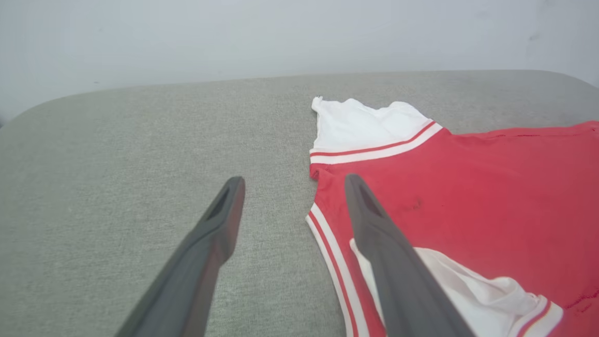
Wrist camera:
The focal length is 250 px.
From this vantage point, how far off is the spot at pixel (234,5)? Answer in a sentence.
The spot at pixel (234,5) lies at roughly 50.0 cm from the camera.
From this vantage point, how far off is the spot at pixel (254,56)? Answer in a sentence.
The spot at pixel (254,56) lies at roughly 57.6 cm from the camera.
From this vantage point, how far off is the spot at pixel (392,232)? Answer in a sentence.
The spot at pixel (392,232) lies at roughly 7.3 cm from the camera.
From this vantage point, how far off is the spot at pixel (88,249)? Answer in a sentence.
The spot at pixel (88,249) lies at roughly 20.8 cm from the camera.
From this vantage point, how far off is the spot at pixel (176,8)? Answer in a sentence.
The spot at pixel (176,8) lies at roughly 48.9 cm from the camera.
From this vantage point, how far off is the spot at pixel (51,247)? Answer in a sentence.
The spot at pixel (51,247) lies at roughly 21.0 cm from the camera.
